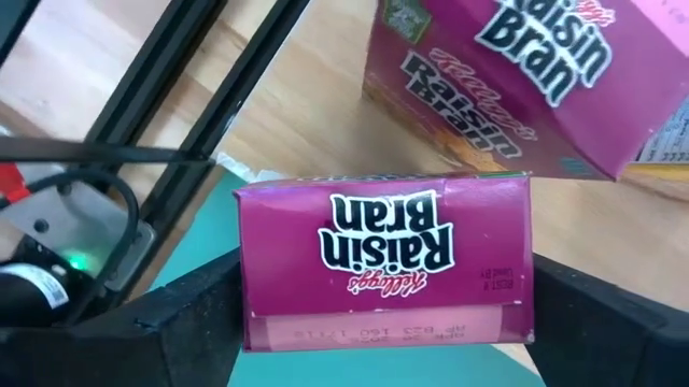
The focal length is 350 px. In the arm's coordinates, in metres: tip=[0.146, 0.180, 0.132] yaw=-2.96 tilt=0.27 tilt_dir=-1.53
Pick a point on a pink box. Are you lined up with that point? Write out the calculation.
Pink box: at (385, 261)
Where the gripper would land: (379, 257)
Gap right in the image: about -0.002 m
Gap up in the image: about 0.006 m
Image right, in the arm's axes = (cos(yaw), sin(yaw)) = (cos(-2.96), sin(-2.96)) = (-0.984, -0.181)
Image up, in the arm's axes = (-sin(yaw), cos(yaw)) = (0.181, -0.984)
Move = gap right * image right + gap up * image up = -0.002 * (-0.984, -0.181) + 0.006 * (0.181, -0.984) = (0.003, -0.006) m
Target = tip + move = (0.146, 0.180) + (0.003, -0.006) = (0.149, 0.174) m
Distance to move = sqrt(0.003^2 + (-0.006)^2) = 0.007 m
Lined up (within 0.02 m)? 0.007 < 0.02, so yes
